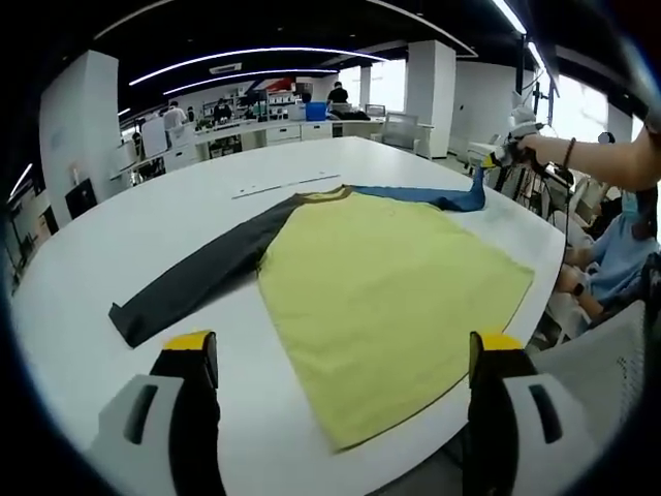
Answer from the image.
Prompt: How much distance lies between the yellow-bodied shirt at pixel (x=387, y=295) and point (x=466, y=114), point to point?
(1) 995.3 cm (2) 512.7 cm (3) 3751.7 cm (4) 1932.4 cm
Response: 2

Prompt: Relative to point (x=264, y=191), how far back does point (x=466, y=114) sit?
(1) 303.4 cm (2) 515.4 cm
Response: 1

Prompt: Checking: how far is point (x=350, y=312) from point (x=302, y=104)?
(1) 286.4 cm (2) 497.8 cm
Response: 1

Prompt: What's the distance to the yellow-bodied shirt at pixel (x=387, y=295) from the camera position?
(1) 24.4 cm (2) 8.2 cm (3) 14.1 cm (4) 42.2 cm
Response: 1

Prompt: Tell me the distance from the viewpoint to point (x=259, y=138).
(1) 230.1 cm (2) 110.3 cm (3) 479.7 cm
Response: 1

Prompt: Which is farther away in this picture, point (x=182, y=162) or point (x=350, y=312)?
(1) point (x=350, y=312) (2) point (x=182, y=162)
Response: 2

Prompt: Tell me how far into the scene point (x=302, y=104) sits, measured from the camera.
(1) 235.4 cm (2) 110.7 cm
Response: 1

